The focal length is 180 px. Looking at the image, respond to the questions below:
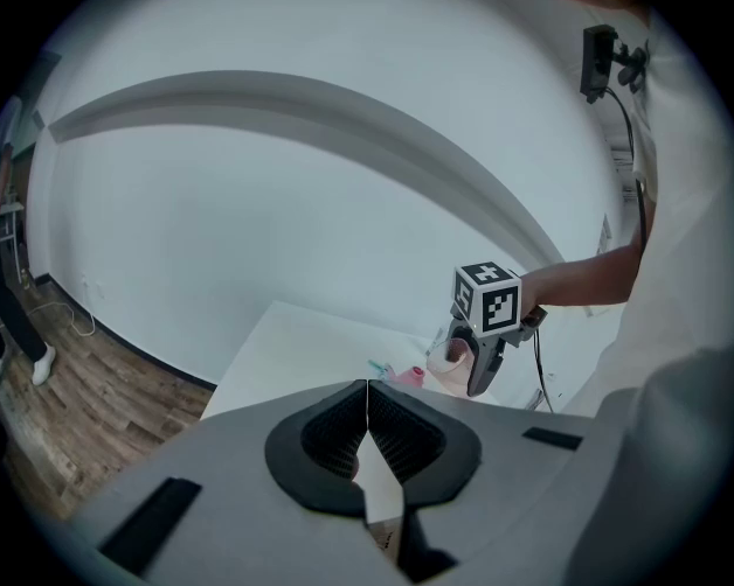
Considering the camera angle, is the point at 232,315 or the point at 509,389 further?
the point at 509,389

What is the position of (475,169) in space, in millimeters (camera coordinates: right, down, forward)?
(395, -455, 513)

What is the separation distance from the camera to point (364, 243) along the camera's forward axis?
0.648 m

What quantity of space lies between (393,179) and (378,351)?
0.620 metres

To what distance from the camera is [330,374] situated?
394 millimetres

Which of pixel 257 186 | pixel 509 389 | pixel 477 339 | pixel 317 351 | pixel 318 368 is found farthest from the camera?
pixel 509 389

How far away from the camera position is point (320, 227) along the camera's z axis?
0.603 m

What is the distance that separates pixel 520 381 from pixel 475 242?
5.215ft

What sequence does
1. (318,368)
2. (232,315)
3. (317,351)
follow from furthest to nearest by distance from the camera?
(232,315), (317,351), (318,368)

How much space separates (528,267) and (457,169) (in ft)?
2.467

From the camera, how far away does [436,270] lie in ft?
2.415

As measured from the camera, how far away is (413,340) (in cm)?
73.7

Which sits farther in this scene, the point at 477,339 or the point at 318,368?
the point at 318,368

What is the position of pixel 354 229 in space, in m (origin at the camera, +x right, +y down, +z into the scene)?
(-0.045, -0.234, 0.626)

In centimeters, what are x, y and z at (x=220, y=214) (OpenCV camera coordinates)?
(-54.4, -29.6, 51.5)

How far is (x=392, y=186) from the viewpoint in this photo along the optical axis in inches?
23.42

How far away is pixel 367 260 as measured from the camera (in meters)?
0.673

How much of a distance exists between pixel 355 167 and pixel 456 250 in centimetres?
53.3

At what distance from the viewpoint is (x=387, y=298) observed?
73.9cm

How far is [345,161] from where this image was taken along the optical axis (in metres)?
0.541

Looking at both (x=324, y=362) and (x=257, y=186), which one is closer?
(x=324, y=362)

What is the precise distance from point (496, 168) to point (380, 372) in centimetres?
79.8

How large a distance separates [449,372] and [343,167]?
2.232 feet
